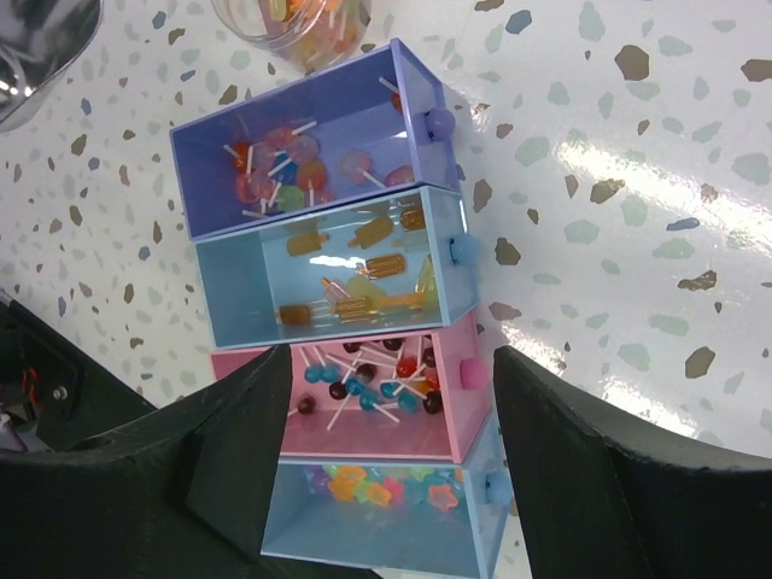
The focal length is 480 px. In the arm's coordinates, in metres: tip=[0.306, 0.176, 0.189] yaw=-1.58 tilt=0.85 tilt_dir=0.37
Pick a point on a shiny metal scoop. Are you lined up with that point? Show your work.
Shiny metal scoop: at (44, 33)
Going straight down, the gripper lands at: (496, 297)
Offset right in the picture ≈ -0.196 m
Offset up in the picture ≈ 0.138 m
Picture right, in the arm's axes = (cos(yaw), sin(yaw)) = (cos(-1.58), sin(-1.58)) = (-0.009, -1.000)
Picture up, in the arm's axes = (-sin(yaw), cos(yaw)) = (1.000, -0.009)
Move = offset right × picture right + offset up × picture up = -0.196 × (-0.009, -1.000) + 0.138 × (1.000, -0.009) = (0.140, 0.195) m
Target = tip + move = (0.306, 0.176) + (0.140, 0.195) = (0.446, 0.371) m
Length of the move = √(0.140² + 0.195²) = 0.240 m
Lined up (within 0.02 m)? 0.240 ≥ 0.02, so no
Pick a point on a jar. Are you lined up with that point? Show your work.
Jar: at (311, 33)
Going straight down, the gripper lands at: (496, 297)
Offset right in the picture ≈ -0.110 m
Offset up in the picture ≈ 0.166 m
Picture right, in the arm's axes = (cos(yaw), sin(yaw)) = (cos(-1.58), sin(-1.58)) = (-0.009, -1.000)
Picture up, in the arm's axes = (-sin(yaw), cos(yaw)) = (1.000, -0.009)
Move = offset right × picture right + offset up × picture up = -0.110 × (-0.009, -1.000) + 0.166 × (1.000, -0.009) = (0.167, 0.109) m
Target = tip + move = (0.306, 0.176) + (0.167, 0.109) = (0.473, 0.285) m
Length of the move = √(0.167² + 0.109²) = 0.199 m
Lined up (within 0.02 m)? 0.199 ≥ 0.02, so no
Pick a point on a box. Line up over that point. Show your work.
Box: at (344, 97)
Going straight down, the gripper lands at: (496, 297)
Offset right in the picture ≈ -0.091 m
Offset up in the picture ≈ 0.128 m
Picture right, in the arm's axes = (cos(yaw), sin(yaw)) = (cos(-1.58), sin(-1.58)) = (-0.009, -1.000)
Picture up, in the arm's axes = (-sin(yaw), cos(yaw)) = (1.000, -0.009)
Move = offset right × picture right + offset up × picture up = -0.091 × (-0.009, -1.000) + 0.128 × (1.000, -0.009) = (0.129, 0.090) m
Target = tip + move = (0.306, 0.176) + (0.129, 0.090) = (0.435, 0.266) m
Length of the move = √(0.129² + 0.090²) = 0.157 m
Lined up before moving (within 0.02 m)? 0.157 ≥ 0.02, so no
